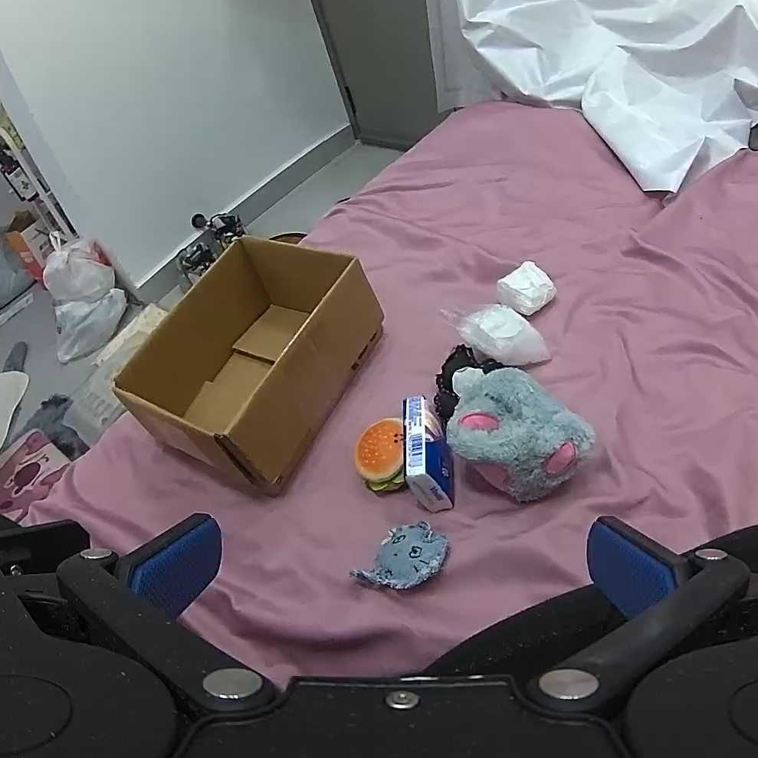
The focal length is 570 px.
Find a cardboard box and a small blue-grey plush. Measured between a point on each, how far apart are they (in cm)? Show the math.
Cardboard box: at (243, 372), depth ≈ 55.7 cm
Small blue-grey plush: at (414, 552), depth ≈ 36.9 cm
Offset across the image ≈ 20.6 cm
Depth offset = 55.7 − 36.9 = 18.8 cm
Total distance = √(offset across the image² + depth offset²) = √(20.6² + 18.8²) = 27.9 cm
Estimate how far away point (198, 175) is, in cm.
148.0
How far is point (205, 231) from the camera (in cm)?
149.9
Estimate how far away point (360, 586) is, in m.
0.384
